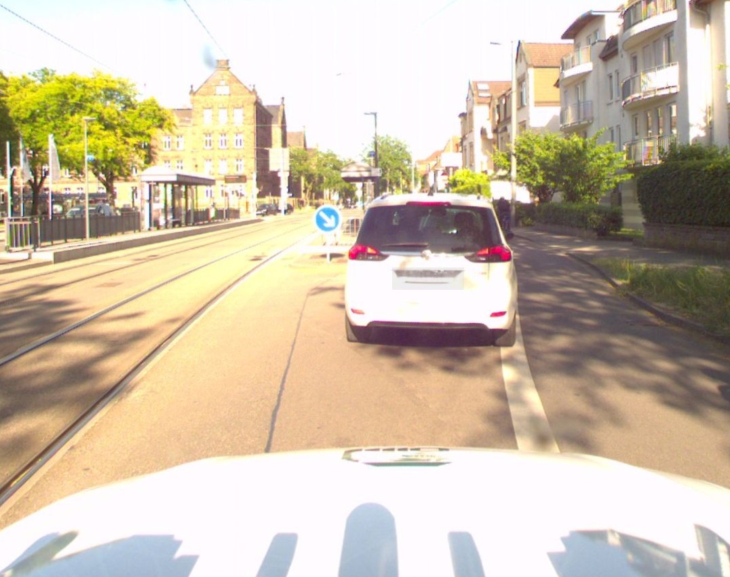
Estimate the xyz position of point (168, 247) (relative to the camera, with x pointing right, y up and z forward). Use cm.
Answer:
(-709, 156, 2427)

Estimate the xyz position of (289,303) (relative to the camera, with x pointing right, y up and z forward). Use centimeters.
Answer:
(-111, -18, 1014)

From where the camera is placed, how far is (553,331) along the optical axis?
785cm

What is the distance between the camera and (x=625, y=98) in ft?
96.1

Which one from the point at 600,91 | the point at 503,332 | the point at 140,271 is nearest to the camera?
the point at 503,332

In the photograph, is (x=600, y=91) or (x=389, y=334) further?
(x=600, y=91)

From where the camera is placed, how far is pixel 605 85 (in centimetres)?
3271

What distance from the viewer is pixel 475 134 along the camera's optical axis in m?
65.3

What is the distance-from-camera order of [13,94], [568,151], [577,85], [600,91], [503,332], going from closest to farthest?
[503,332] < [568,151] < [600,91] < [577,85] < [13,94]

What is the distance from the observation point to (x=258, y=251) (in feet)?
68.5

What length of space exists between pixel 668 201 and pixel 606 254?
87.9 inches

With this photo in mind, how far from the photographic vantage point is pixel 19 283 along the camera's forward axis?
13977mm

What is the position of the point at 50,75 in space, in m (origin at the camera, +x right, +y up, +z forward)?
(-27.83, 18.84, 57.54)

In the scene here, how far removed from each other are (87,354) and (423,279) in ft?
11.7

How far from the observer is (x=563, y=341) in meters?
7.38

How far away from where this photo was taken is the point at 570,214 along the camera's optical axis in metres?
25.3

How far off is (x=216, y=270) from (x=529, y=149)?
73.2 feet

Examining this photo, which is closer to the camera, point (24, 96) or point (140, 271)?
point (140, 271)

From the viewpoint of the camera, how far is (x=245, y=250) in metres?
21.7

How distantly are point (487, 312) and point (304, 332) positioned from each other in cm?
240

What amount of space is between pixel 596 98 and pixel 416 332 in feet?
99.6

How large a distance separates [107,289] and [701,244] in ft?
43.9

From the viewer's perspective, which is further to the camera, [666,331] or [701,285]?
[701,285]
